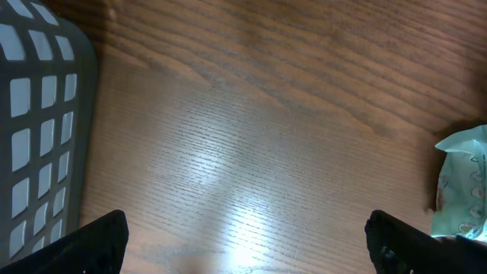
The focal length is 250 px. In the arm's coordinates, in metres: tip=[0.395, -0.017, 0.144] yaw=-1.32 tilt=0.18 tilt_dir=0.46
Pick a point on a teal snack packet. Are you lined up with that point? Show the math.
Teal snack packet: at (459, 216)
Spot straight below the gripper: (250, 129)
Gap right in the picture: about 0.191 m
Gap up in the picture: about -0.069 m
Picture right, in the arm's axes = (cos(yaw), sin(yaw)) = (cos(-1.32), sin(-1.32)) = (0.248, -0.969)
Picture up, in the arm's axes = (-sin(yaw), cos(yaw)) = (0.969, 0.248)
Move = gap right * picture right + gap up * picture up = 0.191 * (0.248, -0.969) + (-0.069) * (0.969, 0.248) = (-0.019, -0.202) m
Target = tip + move = (0.395, -0.017) + (-0.019, -0.202) = (0.376, -0.219) m
Length of the move = sqrt((-0.019)^2 + (-0.202)^2) = 0.203 m
Lined up (within 0.02 m)? 0.203 >= 0.02, so no
